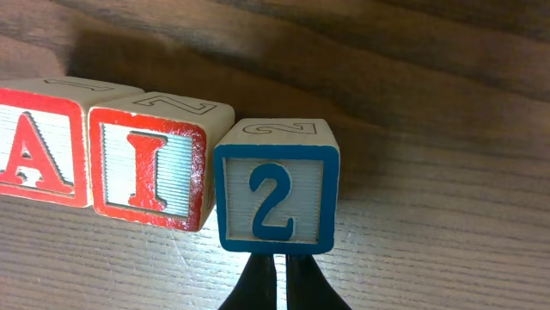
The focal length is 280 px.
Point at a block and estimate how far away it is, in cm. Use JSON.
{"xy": [278, 153], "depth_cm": 6.6}
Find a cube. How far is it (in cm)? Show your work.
Location: (157, 130)
Endpoints: (90, 147), (211, 168)
Span in the image = sqrt((211 - 90)**2 + (168 - 147)**2) = 123 px
Actual span ~ 3.0 cm
Depth = focal length * actual span / span in the image = 280 * 3.0 / 123 = 6.8 cm
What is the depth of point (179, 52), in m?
0.088
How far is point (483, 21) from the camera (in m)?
0.079
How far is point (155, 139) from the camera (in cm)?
6.6
